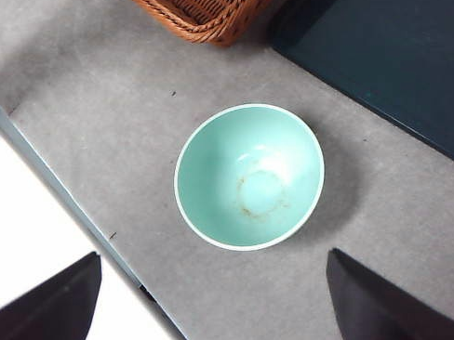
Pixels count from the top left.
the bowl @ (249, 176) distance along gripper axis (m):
0.245
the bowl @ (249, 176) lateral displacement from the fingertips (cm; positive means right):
+3.2
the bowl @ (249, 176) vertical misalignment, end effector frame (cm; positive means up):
-7.6
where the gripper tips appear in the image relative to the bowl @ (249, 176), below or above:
below
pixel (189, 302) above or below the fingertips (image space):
below
